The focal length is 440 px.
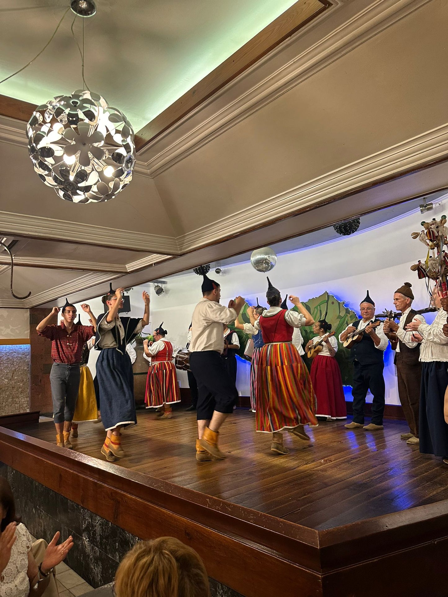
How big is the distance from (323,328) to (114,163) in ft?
15.8

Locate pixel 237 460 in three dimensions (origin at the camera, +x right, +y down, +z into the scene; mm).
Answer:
(119, 1388, 3746)

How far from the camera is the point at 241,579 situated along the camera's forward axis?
1.93 meters

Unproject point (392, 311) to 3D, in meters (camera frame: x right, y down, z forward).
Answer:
(2.22, 0.17, 5.77)

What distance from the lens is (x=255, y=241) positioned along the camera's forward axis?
4.09 meters

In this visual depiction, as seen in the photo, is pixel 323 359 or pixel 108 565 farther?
pixel 323 359

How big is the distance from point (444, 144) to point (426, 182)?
18.5 inches

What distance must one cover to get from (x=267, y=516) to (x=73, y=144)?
1.83 meters

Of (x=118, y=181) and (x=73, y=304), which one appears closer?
(x=118, y=181)

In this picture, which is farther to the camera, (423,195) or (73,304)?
(73,304)

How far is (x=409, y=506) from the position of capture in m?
2.53

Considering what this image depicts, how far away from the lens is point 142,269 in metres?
5.36

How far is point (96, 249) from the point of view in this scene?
4.71m

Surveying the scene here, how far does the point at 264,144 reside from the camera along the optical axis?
3061 mm

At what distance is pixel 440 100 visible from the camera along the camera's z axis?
2.33 m

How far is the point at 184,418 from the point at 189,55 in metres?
5.38

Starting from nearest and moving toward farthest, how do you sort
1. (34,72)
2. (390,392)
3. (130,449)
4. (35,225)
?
1. (34,72)
2. (35,225)
3. (130,449)
4. (390,392)

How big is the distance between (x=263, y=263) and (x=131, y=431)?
2.86 meters

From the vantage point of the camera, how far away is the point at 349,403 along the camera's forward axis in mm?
6355

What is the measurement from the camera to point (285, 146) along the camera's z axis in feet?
9.78

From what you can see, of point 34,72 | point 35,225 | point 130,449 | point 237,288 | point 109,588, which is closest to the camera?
point 109,588

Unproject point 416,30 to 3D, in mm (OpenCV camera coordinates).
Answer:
(952, -1326, 2160)

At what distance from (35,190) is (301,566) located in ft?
10.4
